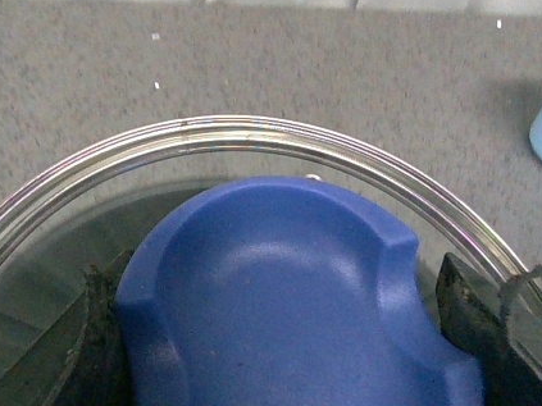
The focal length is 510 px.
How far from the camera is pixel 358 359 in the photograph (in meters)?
0.084

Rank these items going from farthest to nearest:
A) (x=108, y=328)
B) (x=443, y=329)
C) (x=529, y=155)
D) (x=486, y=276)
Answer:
(x=529, y=155) > (x=486, y=276) > (x=443, y=329) > (x=108, y=328)

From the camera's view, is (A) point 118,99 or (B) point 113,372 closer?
(B) point 113,372

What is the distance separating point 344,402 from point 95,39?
33.1 cm

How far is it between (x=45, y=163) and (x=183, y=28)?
0.150m

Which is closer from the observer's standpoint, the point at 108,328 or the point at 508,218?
the point at 108,328

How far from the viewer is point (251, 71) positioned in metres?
0.354

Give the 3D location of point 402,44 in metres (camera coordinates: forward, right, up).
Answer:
(0.400, 0.103, 0.124)

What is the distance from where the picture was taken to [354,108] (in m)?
0.351

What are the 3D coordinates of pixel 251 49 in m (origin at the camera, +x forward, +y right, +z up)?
(0.366, -0.014, 0.112)

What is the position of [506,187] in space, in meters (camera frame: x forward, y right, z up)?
(0.332, 0.149, 0.010)

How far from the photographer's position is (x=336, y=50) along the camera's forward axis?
0.383 meters

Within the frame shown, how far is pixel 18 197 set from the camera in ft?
0.452

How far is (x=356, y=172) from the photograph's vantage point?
16.1 centimetres

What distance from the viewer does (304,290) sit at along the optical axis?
0.291ft

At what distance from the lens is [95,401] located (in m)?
0.073

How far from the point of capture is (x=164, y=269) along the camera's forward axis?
8.0 cm

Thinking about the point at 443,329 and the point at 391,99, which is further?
the point at 391,99

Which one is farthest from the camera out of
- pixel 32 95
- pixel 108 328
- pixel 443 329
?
pixel 32 95

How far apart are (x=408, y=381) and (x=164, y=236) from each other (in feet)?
0.144

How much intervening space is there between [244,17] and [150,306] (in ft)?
1.141

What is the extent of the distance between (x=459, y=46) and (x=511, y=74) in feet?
0.148

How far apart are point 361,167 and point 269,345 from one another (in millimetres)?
89
